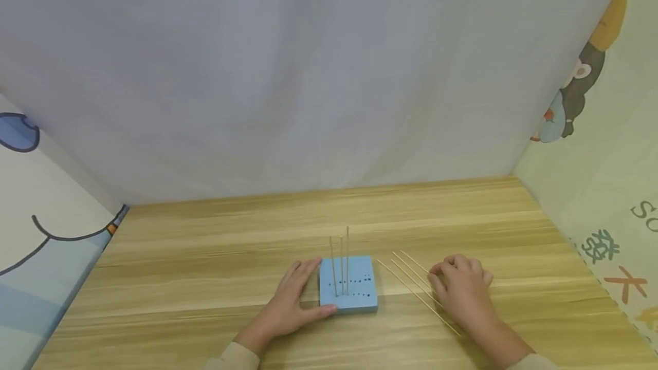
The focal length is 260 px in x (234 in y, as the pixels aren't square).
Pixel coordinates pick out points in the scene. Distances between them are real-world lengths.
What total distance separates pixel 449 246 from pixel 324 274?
10.52 inches

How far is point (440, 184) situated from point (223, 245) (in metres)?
0.543

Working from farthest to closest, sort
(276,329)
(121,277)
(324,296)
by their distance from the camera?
(121,277), (324,296), (276,329)

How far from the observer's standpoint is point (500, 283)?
1.562ft

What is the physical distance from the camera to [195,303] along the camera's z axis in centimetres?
48.5

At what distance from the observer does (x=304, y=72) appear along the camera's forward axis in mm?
521

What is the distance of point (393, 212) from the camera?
0.607 meters

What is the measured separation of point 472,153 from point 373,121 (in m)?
0.262

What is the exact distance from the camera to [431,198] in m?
0.630

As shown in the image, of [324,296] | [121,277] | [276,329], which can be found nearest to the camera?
[276,329]

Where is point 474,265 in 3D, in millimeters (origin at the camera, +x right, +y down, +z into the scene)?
(250, 155, 464)

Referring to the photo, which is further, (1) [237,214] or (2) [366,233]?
(1) [237,214]

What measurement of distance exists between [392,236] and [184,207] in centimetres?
52.9

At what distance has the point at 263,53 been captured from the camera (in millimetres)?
511

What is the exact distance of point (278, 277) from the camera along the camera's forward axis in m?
0.517

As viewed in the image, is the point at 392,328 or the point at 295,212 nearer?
the point at 392,328

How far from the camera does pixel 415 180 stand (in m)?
0.667

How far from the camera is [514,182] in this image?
2.145 ft

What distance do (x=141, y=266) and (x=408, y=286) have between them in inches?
21.89

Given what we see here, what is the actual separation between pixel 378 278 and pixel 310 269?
14.0cm

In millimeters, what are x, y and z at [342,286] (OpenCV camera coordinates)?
(15, 194, 458)

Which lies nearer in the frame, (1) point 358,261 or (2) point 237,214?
(1) point 358,261

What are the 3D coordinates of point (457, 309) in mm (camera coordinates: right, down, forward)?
(195, 215, 412)
